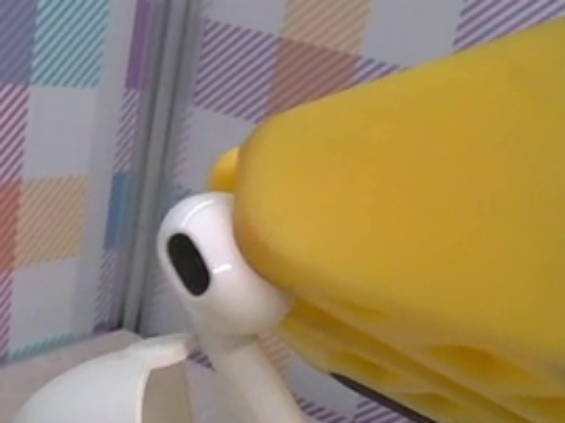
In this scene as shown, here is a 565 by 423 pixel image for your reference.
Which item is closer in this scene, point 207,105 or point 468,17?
point 468,17

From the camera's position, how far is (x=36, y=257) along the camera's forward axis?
0.82m

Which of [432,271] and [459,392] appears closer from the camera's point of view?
[432,271]

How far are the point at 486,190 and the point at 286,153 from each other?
0.063 feet

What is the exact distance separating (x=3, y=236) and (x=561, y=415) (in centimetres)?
74.7

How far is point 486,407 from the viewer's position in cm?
9.9

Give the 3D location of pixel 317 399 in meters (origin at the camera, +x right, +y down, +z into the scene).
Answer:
(0.038, 0.198, 0.850)

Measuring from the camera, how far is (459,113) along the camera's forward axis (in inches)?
2.99

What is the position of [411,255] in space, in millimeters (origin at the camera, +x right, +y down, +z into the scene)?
(12, 4, 74)

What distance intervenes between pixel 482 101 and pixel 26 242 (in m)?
0.78

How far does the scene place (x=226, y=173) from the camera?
9.0cm

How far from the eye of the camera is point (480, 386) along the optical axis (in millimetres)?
85

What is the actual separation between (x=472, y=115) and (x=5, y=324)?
791 mm

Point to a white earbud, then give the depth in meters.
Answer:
[222,288], 0.079 meters

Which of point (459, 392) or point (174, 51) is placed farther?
point (174, 51)

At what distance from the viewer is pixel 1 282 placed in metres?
0.79

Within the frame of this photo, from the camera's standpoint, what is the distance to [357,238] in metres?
0.08

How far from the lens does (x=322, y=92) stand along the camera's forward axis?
0.82 metres
